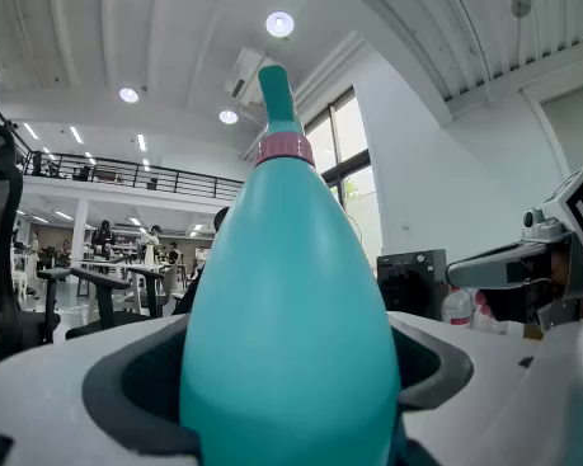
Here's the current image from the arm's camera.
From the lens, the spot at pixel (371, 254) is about 257 centimeters away.
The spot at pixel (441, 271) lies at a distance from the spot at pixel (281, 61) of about 438 centimeters.
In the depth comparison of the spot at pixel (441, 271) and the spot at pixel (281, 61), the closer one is the spot at pixel (441, 271).
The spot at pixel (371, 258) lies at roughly 260 centimeters from the camera.
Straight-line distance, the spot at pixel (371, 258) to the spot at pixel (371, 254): 7 centimeters.
